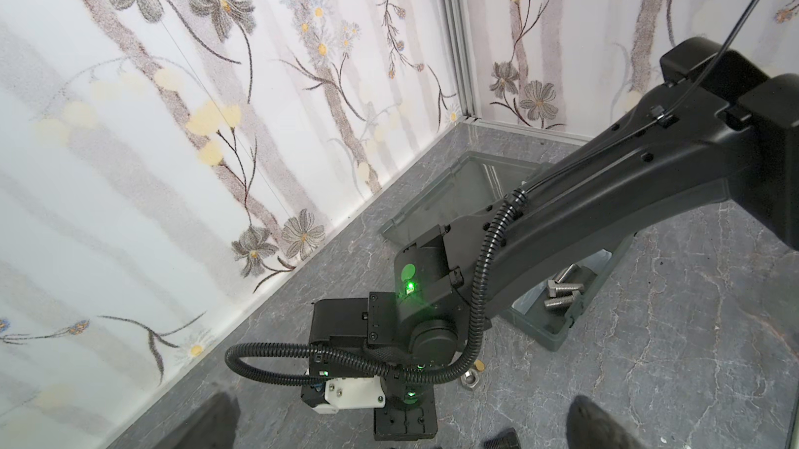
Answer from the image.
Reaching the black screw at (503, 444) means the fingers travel twelve centimetres to the right, thirty centimetres down and seventeen centimetres forward.
